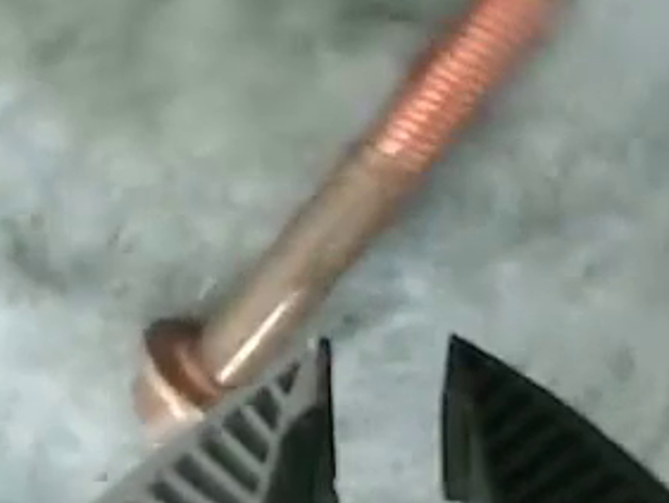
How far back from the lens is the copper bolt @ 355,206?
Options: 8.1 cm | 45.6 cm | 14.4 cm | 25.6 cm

14.4 cm

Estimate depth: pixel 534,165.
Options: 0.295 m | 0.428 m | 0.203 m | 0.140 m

0.140 m

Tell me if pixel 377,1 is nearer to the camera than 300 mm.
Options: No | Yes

Yes

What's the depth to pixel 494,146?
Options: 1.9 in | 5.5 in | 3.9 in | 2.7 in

5.5 in

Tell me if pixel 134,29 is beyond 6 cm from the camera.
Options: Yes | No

Yes

